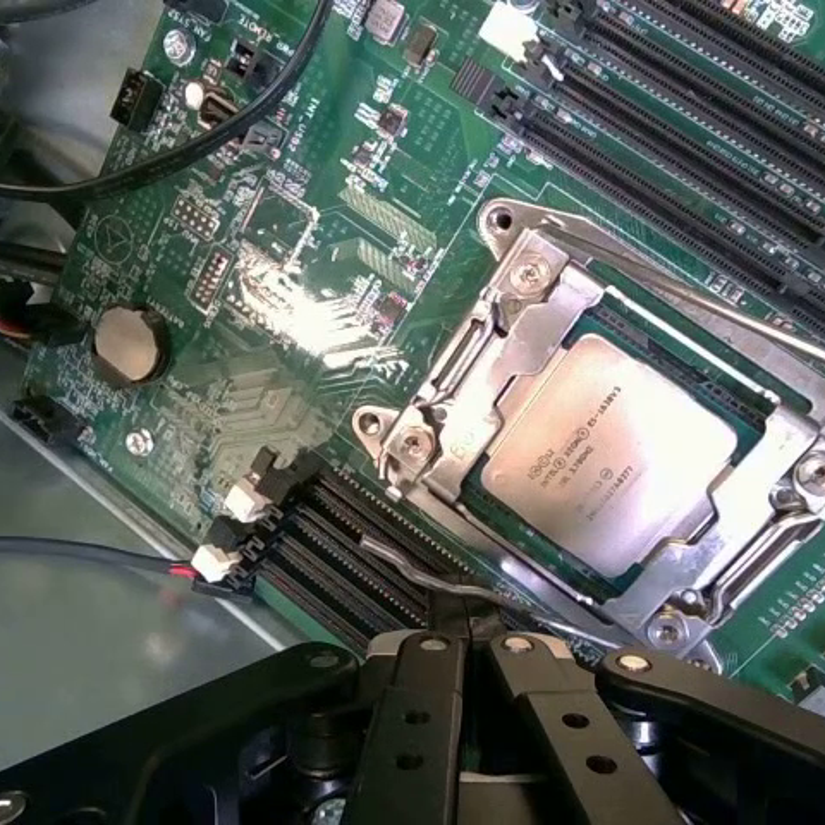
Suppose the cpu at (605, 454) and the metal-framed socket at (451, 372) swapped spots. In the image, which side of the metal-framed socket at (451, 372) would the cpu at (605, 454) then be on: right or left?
left
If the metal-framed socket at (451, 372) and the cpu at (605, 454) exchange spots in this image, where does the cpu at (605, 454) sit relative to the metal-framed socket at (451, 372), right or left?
left
